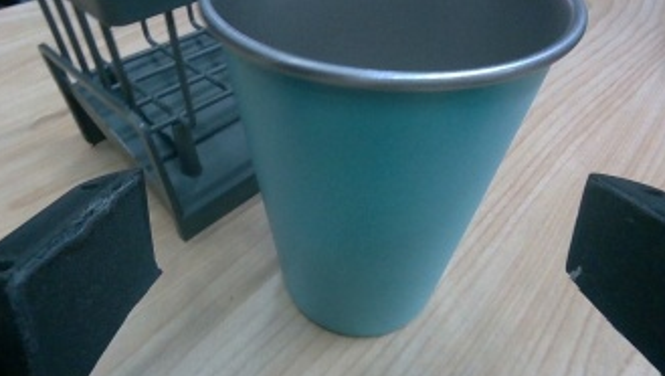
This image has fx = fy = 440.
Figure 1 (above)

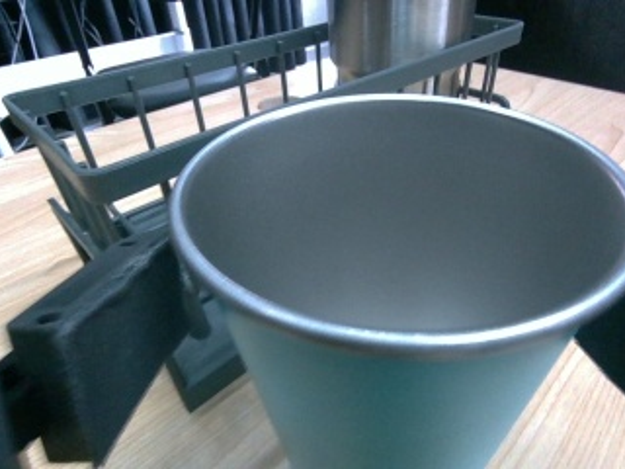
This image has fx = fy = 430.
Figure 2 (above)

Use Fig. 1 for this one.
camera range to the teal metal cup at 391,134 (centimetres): 8.4
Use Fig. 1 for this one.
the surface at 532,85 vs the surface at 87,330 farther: surface at 532,85
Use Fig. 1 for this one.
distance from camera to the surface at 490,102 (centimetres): 8.2
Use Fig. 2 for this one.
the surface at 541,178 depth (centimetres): 8.8
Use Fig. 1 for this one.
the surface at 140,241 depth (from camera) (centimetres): 8.0
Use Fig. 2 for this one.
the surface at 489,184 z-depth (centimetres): 10.0
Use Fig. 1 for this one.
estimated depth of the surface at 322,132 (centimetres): 8.7
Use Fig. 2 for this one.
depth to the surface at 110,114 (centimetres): 102.3
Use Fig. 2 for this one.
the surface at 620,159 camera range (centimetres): 30.4
